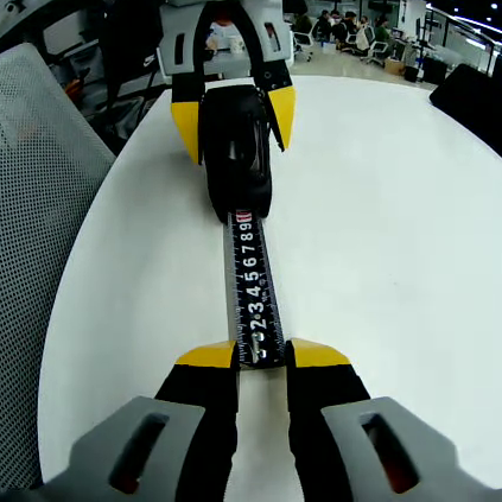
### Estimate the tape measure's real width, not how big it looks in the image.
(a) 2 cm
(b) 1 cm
a

